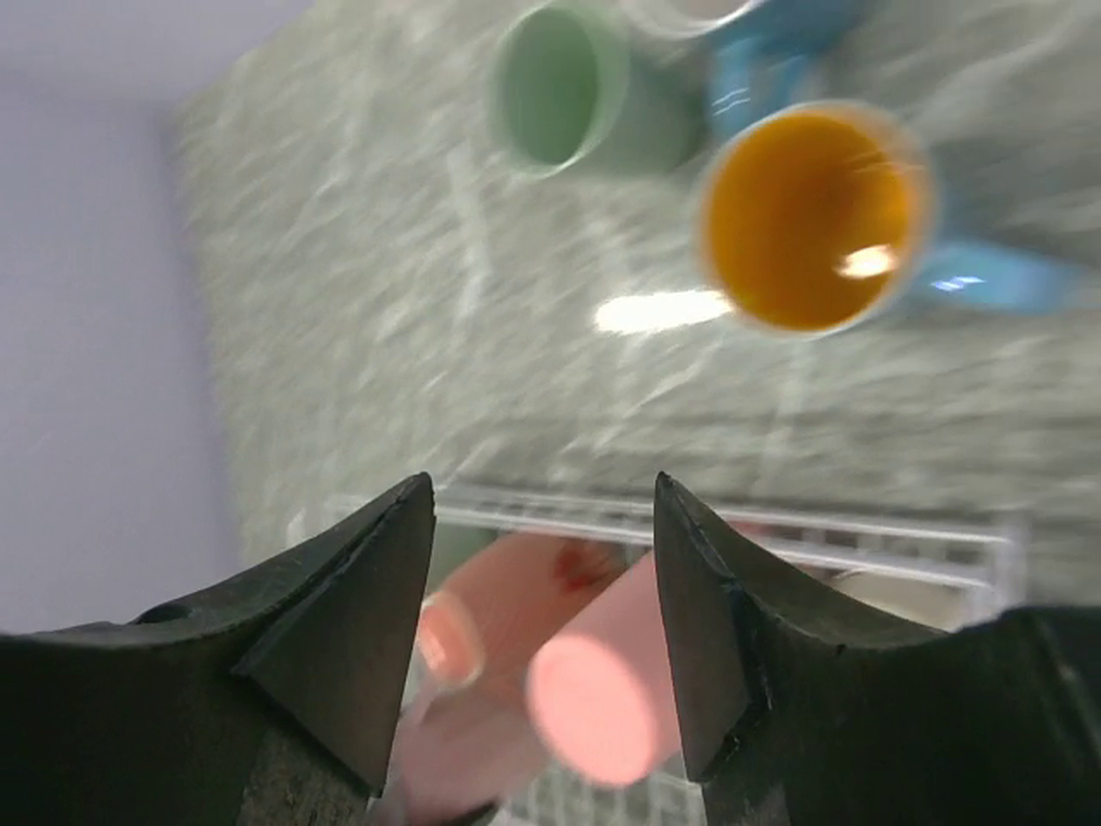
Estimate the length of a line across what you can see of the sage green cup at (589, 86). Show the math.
Actual size ≈ 9.5 cm
Endpoints: (490, 88), (681, 85)
Size in the image = √((681 - 490)² + (88 - 85)²) = 191 px
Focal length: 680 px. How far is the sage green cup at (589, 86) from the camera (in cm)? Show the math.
Distance = focal length · actual size / size in the image = 680 · 9.5 / 191 = 33.8 cm
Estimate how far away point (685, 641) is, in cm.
10.5
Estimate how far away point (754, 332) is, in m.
0.380
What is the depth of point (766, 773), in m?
0.067
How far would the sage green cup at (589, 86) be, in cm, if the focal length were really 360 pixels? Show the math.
Distance = focal length · actual size / size in the image = 360 · 9.5 / 191 = 17.9 cm
